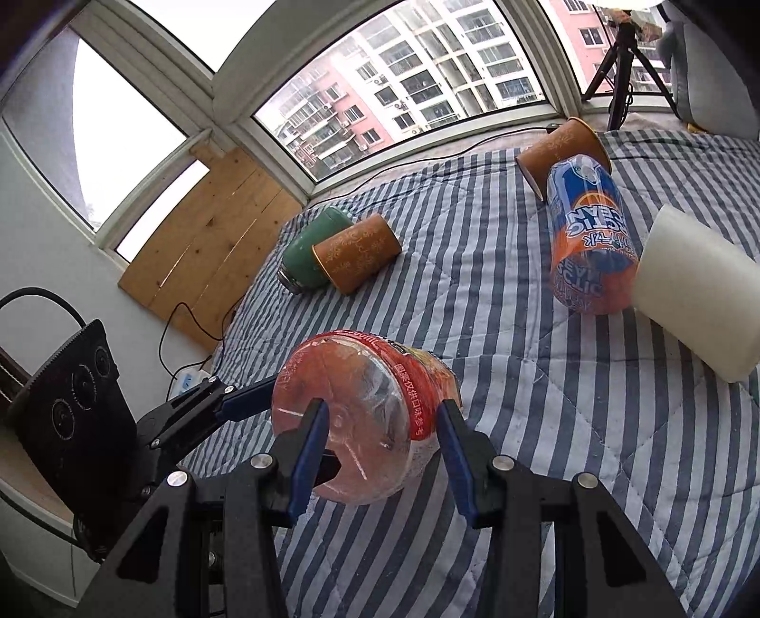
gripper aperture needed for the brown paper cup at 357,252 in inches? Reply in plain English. From the image, the width of the brown paper cup at 357,252 is estimated at 2.3 in.
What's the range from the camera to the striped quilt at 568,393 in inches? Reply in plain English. The striped quilt has a depth from the camera of 6.0 in.
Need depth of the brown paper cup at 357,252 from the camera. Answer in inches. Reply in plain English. Looking through the camera, the brown paper cup at 357,252 is about 11.9 in away.
